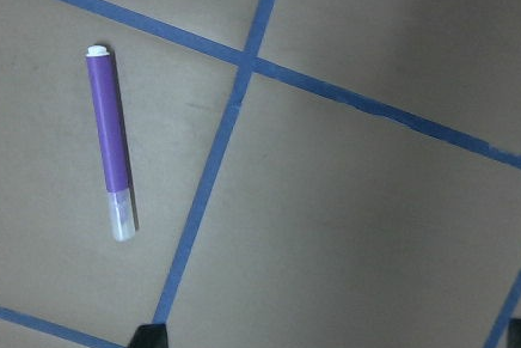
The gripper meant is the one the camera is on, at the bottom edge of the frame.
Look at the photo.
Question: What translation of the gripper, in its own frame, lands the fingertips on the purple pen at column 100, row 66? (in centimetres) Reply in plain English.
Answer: The TCP reaches the purple pen at column 100, row 66 after a tool-frame translation of 13.8 centimetres to the left, 7.8 centimetres up and 20.9 centimetres forward.

